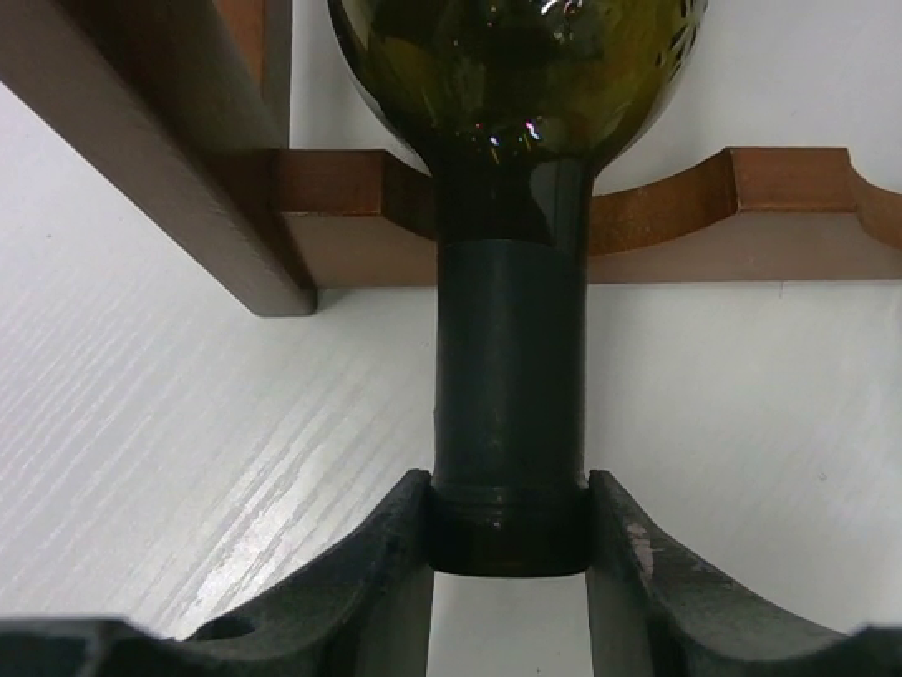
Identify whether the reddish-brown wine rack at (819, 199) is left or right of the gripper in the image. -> right
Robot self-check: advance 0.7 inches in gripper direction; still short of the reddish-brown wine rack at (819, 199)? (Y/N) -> Y
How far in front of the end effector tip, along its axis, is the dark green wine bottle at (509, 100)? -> roughly 1.3 inches
